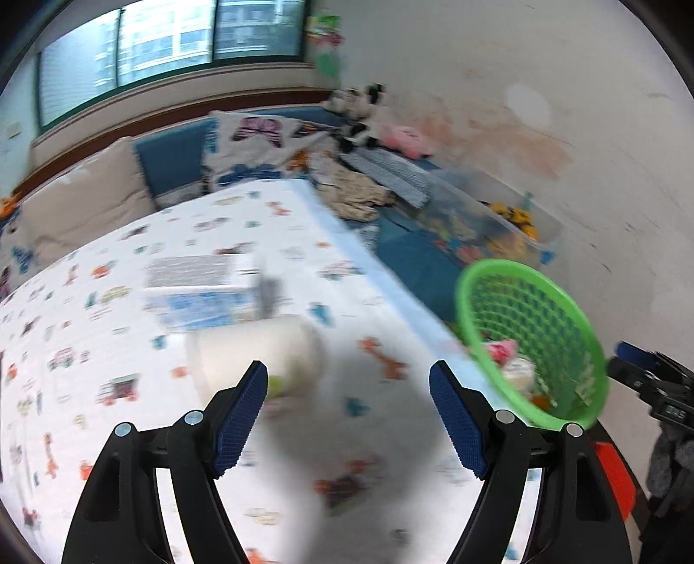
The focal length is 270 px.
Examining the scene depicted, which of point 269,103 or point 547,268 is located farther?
point 269,103

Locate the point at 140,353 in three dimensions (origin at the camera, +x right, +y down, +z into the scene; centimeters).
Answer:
(-20.2, 5.7, 20.1)

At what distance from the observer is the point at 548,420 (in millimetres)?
176

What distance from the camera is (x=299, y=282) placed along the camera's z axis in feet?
0.947

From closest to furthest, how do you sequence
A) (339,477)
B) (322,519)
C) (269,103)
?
(322,519) < (339,477) < (269,103)

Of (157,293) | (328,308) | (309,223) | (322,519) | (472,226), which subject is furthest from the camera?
(472,226)

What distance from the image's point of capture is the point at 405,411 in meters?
0.200

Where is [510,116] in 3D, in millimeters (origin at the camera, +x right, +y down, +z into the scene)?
(583, -634, 653)

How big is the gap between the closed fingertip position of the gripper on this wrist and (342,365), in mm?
98

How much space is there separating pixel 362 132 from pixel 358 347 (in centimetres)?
114.0

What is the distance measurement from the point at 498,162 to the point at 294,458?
106.5cm

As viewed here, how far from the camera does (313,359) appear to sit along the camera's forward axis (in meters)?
0.183

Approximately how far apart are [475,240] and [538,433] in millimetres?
762

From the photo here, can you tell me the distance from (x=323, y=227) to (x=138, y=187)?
910 mm

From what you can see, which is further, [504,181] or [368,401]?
[504,181]

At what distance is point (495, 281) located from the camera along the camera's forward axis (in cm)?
36.3

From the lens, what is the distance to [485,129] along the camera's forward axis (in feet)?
2.519

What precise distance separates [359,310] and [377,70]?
139.7cm

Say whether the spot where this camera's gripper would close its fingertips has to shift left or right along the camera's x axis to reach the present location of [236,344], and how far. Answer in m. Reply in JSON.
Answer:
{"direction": "left", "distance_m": 0.071}

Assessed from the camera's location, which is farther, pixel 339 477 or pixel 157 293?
pixel 157 293

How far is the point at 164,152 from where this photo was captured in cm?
77.9

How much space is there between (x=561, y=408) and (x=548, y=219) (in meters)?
0.702

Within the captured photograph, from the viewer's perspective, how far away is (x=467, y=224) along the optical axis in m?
0.724

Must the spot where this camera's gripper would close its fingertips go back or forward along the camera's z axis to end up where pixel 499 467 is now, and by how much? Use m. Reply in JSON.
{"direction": "back", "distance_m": 0.081}

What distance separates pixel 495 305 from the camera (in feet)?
1.303

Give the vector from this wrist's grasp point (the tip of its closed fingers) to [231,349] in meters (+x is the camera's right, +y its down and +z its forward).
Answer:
(-0.073, -0.001, 0.027)

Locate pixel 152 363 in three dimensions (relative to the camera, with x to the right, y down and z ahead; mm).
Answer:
(-183, 64, 197)
